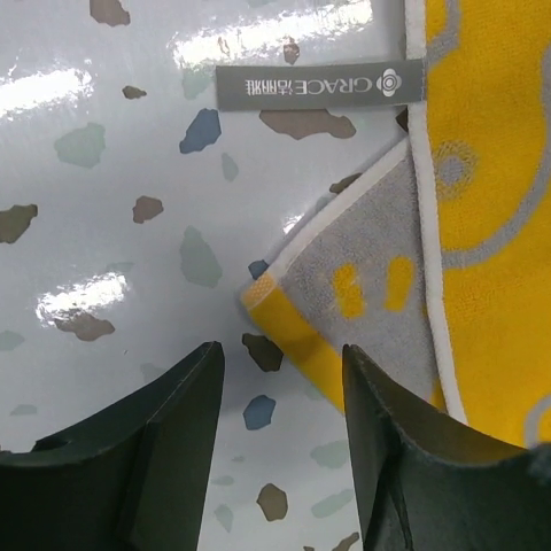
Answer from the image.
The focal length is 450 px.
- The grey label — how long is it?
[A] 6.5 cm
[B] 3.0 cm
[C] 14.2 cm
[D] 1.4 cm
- [A]
